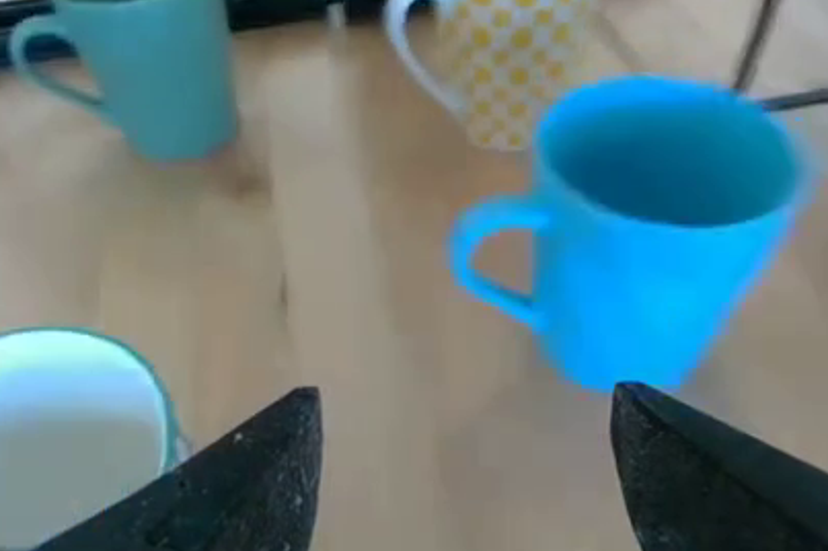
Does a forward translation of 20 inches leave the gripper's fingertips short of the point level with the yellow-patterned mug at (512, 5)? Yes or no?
No.

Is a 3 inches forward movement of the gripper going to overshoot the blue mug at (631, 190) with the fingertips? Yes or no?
No.

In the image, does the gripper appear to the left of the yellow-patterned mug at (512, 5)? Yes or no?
Yes.

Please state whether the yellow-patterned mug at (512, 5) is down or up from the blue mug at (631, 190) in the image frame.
up

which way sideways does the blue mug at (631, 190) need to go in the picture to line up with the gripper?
left

